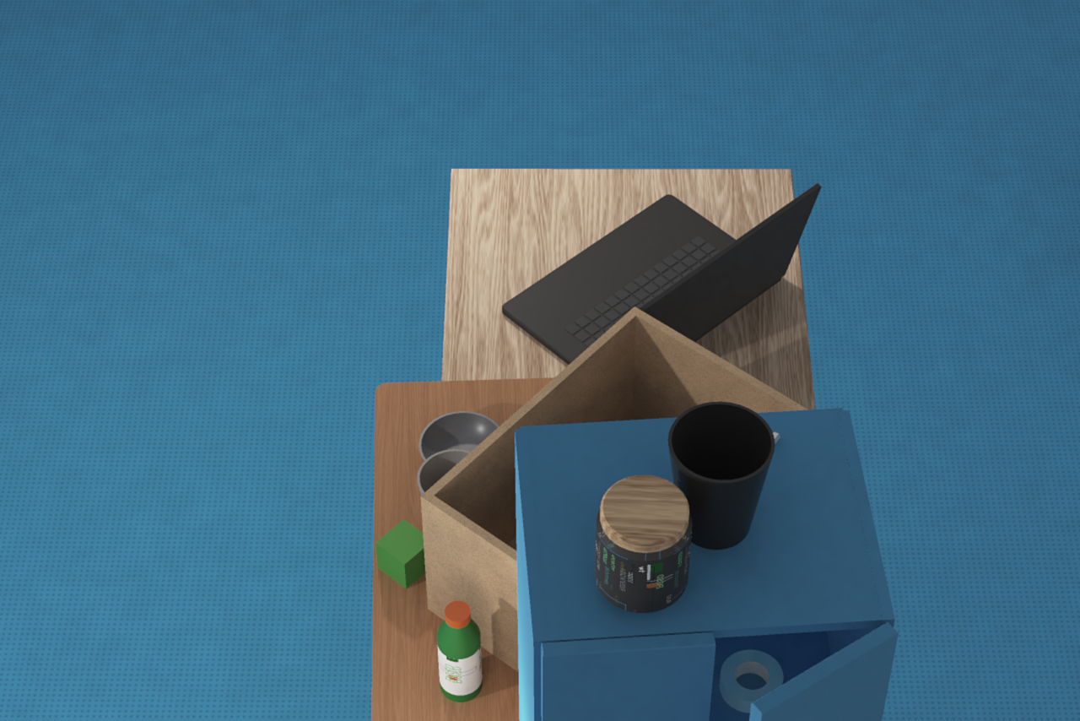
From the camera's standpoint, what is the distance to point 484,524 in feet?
9.284

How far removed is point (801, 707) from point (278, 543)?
7.326 ft

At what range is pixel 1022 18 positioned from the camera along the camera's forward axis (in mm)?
5006

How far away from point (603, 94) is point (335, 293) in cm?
78.7

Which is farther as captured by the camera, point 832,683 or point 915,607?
point 915,607

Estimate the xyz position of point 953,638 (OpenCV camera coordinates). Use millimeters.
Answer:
(700, 471, 3896)

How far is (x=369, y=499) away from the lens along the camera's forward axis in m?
4.104

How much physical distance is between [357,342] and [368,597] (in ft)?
1.970

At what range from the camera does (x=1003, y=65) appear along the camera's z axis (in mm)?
4900

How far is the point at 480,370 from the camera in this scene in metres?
3.115

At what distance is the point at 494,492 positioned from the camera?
9.213 ft

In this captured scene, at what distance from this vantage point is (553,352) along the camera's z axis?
3132 mm

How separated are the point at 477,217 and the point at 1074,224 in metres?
1.704

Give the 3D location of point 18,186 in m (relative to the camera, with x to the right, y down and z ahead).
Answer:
(-1.054, -0.352, 4.656)

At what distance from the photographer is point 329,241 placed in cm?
454.7

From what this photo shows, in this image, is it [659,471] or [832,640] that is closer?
[659,471]

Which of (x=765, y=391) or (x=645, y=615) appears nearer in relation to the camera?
(x=645, y=615)
